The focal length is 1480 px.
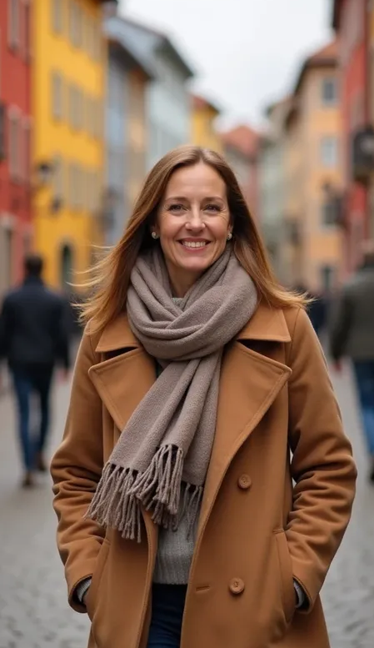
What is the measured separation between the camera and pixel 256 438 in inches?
133

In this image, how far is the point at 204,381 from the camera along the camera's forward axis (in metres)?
3.34

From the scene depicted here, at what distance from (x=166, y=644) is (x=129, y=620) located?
0.10 metres

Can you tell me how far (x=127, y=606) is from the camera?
3320 millimetres

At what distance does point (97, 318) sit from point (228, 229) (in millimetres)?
387

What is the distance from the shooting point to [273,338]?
342cm

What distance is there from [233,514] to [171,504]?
0.16 metres

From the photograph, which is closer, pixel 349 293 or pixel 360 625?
pixel 360 625

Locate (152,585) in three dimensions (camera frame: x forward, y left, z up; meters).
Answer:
(3.30, 0.08, -0.58)

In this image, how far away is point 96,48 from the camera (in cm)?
5397

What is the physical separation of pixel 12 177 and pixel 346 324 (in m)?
26.3

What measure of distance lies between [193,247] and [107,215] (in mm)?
51765

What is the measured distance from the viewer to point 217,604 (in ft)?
10.8

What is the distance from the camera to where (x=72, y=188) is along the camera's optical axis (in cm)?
5054

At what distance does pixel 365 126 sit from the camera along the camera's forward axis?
124ft

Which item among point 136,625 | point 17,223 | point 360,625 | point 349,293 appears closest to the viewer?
point 136,625

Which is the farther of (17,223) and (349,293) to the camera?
(17,223)

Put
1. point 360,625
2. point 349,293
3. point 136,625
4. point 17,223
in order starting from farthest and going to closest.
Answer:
point 17,223, point 349,293, point 360,625, point 136,625

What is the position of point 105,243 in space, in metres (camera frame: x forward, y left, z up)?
(60.04, 3.32, 3.28)

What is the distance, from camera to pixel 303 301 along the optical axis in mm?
3632

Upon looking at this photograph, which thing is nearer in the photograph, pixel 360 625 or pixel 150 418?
pixel 150 418

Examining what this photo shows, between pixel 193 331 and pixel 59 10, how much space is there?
1738 inches

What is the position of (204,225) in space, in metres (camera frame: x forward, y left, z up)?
(3.52, -0.04, 0.23)
